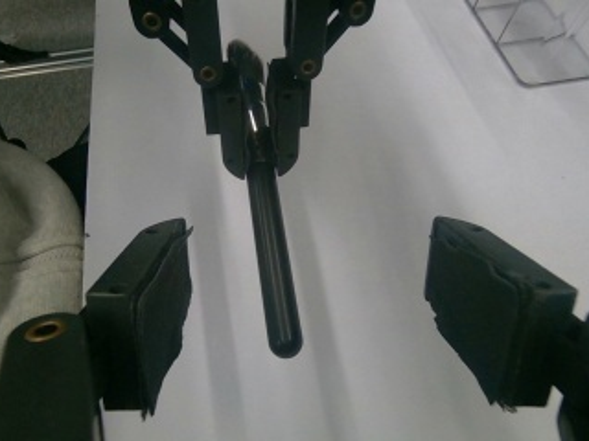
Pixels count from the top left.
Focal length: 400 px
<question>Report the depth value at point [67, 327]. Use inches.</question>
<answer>2.5 in</answer>
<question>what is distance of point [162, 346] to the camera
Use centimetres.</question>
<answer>7.7 cm</answer>
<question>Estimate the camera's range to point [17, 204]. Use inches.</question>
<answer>10.5 in</answer>
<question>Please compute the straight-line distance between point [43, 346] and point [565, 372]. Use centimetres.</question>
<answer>8.4 cm</answer>
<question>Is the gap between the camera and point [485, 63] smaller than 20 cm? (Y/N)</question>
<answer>N</answer>
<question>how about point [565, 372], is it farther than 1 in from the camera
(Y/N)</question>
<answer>Y</answer>
